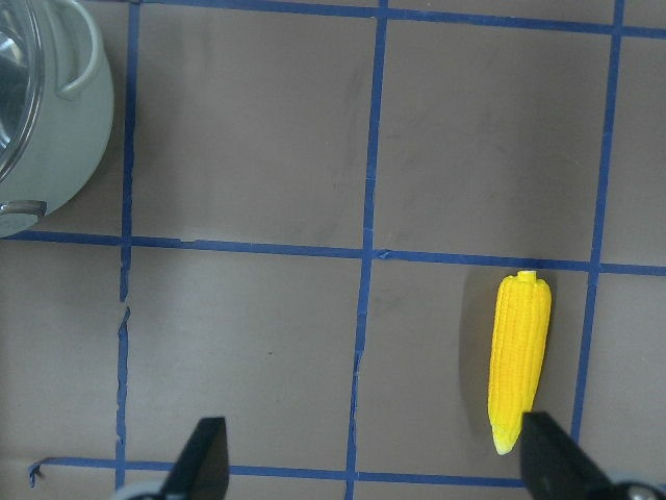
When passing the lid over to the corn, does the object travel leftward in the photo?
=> no
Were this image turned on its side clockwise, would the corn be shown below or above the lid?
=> below
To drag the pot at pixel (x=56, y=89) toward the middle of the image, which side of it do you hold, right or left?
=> right
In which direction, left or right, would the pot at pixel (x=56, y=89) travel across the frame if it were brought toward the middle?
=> right
